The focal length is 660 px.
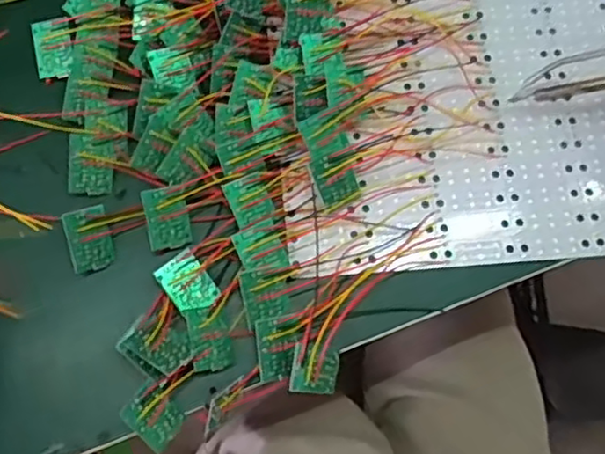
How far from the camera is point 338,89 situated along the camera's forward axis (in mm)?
406

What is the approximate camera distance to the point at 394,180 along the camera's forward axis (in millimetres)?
418

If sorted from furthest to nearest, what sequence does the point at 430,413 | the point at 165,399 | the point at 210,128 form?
the point at 430,413 > the point at 210,128 > the point at 165,399

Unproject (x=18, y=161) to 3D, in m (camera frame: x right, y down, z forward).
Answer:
(-0.180, -0.042, 0.401)

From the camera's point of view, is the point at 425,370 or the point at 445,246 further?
the point at 425,370

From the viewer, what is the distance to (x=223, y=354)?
374 millimetres

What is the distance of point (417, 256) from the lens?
1.324ft

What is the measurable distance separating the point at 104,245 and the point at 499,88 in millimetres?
266

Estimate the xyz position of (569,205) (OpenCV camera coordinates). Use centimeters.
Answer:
(16.1, -1.4, 42.2)

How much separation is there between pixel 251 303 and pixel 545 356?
0.847 meters

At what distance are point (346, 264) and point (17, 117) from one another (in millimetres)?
218

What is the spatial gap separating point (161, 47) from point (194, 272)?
14.4 centimetres

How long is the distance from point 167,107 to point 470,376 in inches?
11.87

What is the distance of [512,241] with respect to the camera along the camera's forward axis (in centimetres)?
41.3

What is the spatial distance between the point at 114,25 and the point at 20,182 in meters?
0.117

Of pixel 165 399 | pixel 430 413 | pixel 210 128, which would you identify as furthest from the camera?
pixel 430 413

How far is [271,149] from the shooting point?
1.329ft

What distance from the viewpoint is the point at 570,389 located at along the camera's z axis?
1.120 m

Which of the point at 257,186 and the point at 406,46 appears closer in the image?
the point at 257,186

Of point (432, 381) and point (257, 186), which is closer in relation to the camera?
point (257, 186)

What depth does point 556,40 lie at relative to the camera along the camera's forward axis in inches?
17.70

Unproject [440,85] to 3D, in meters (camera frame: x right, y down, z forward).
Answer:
(0.087, -0.091, 0.434)

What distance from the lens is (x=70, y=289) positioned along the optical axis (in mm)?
409
